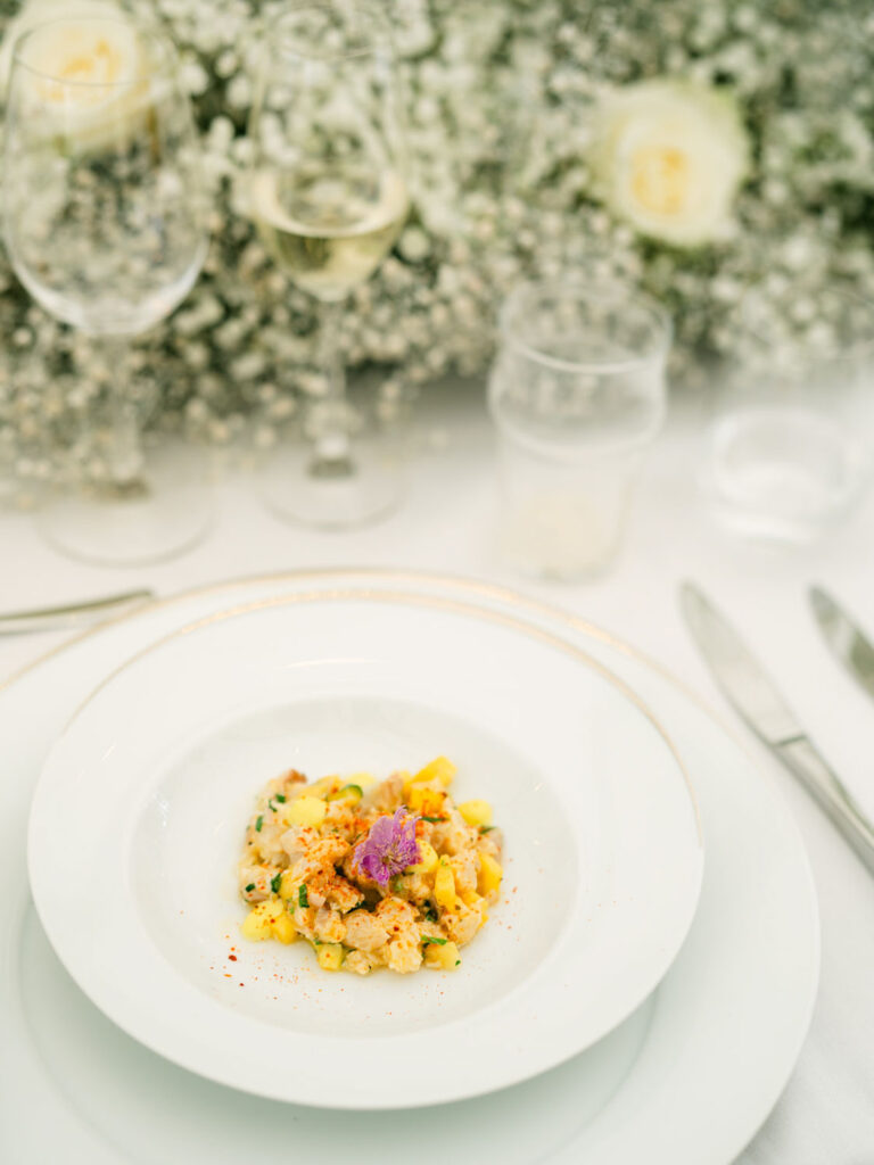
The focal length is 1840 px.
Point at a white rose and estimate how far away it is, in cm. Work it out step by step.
Location: (670, 159)
Endpoints: (632, 85), (711, 240)
Span in the image = sqrt((711 - 632)**2 + (240 - 85)**2) = 174 px
Real span ~ 8.0 cm
Depth = focal length * real span / span in the image = 1840 * 8.0 / 174 = 84.6 cm
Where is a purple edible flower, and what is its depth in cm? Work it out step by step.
Location: (388, 847)
Endpoints: (368, 876), (411, 815)
Span in the image = sqrt((411 - 368)**2 + (876 - 815)**2) = 75 px
Real span ~ 2.6 cm
Depth = focal length * real span / span in the image = 1840 * 2.6 / 75 = 63.8 cm
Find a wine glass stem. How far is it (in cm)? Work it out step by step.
Location: (331, 402)
Endpoints: (331, 304), (331, 477)
Span in the image = 477 - 304 = 173 px
Real span ~ 8.0 cm
Depth = focal length * real span / span in the image = 1840 * 8.0 / 173 = 85.1 cm
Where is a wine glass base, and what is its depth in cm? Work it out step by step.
Location: (137, 513)
Endpoints: (50, 543), (211, 487)
Span in the image = sqrt((211 - 50)**2 + (543 - 487)**2) = 170 px
Real span ~ 7.6 cm
Depth = focal length * real span / span in the image = 1840 * 7.6 / 170 = 82.3 cm
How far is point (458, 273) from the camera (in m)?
0.84
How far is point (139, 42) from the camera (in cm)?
73.7
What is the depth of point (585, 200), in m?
0.87
